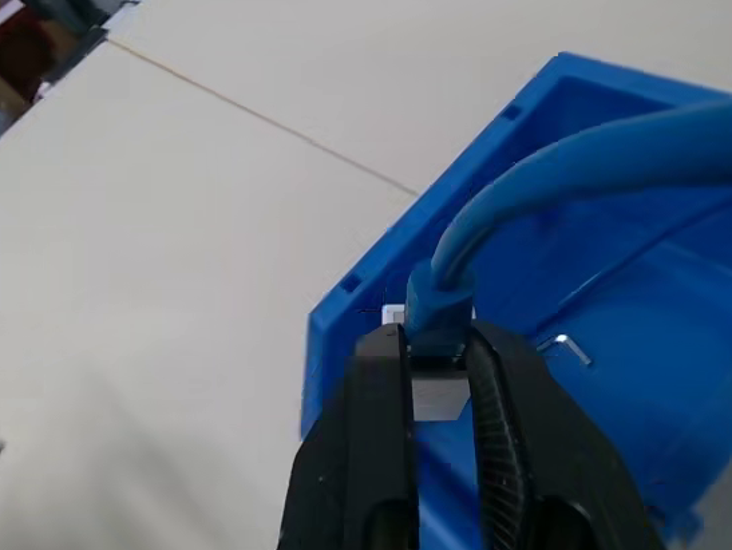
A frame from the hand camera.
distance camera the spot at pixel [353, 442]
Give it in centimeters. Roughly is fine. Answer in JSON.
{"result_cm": 6}

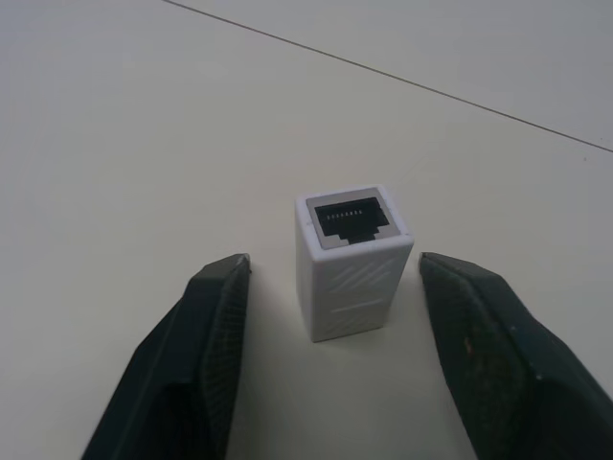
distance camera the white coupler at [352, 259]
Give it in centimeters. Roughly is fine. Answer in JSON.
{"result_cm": 8}

